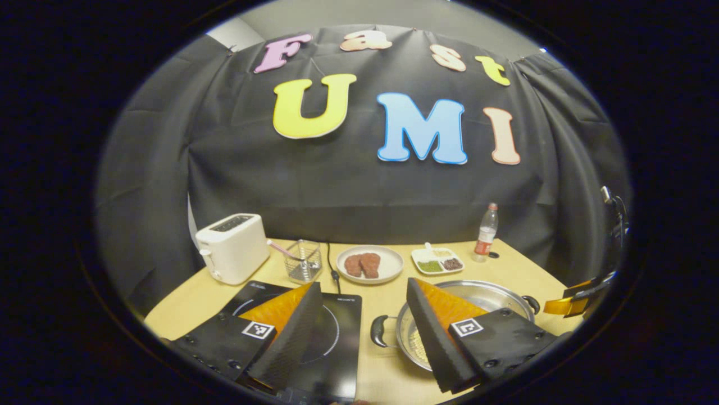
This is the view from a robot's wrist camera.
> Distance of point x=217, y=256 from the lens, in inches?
13.8 inches
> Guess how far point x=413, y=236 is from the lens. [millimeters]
728 millimeters
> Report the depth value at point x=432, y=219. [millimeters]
707 millimeters
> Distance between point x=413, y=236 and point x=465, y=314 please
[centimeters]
67.7 centimeters
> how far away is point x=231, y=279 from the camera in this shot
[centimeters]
37.6 centimeters
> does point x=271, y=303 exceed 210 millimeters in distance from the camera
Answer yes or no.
No
